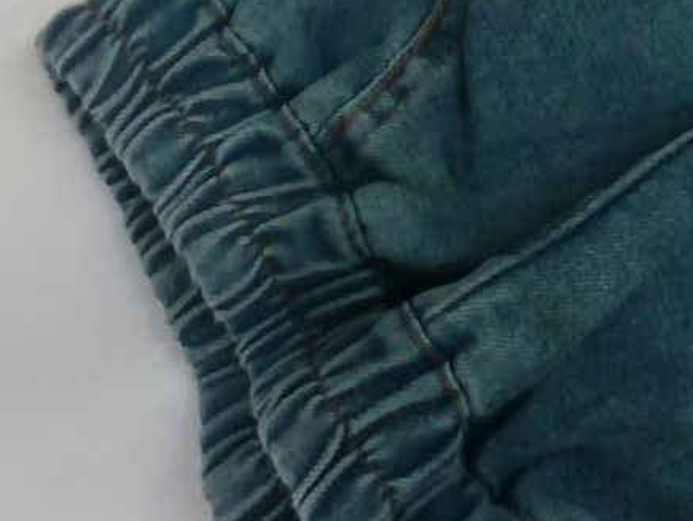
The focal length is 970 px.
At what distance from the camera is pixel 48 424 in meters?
0.217

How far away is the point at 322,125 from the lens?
0.683 feet

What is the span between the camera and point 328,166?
0.207m

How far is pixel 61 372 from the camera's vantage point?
0.219 m

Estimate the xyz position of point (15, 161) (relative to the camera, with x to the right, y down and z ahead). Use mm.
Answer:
(-78, -23, 232)

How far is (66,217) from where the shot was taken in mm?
224

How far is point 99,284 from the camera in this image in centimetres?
22.0

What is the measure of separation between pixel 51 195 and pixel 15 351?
3.6 centimetres

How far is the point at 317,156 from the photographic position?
0.681ft

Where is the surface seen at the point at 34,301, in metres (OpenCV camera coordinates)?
(-0.070, 0.009, 0.222)

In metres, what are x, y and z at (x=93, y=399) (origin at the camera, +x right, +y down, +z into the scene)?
(-0.056, 0.031, 0.217)

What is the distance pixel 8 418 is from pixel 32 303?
0.084ft

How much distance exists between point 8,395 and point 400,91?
110 mm

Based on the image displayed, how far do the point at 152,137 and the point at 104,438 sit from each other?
0.067 meters

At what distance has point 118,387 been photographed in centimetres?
21.7

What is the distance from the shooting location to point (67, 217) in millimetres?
224

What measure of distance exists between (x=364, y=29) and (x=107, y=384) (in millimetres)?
97

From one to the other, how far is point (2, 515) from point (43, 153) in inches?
3.24
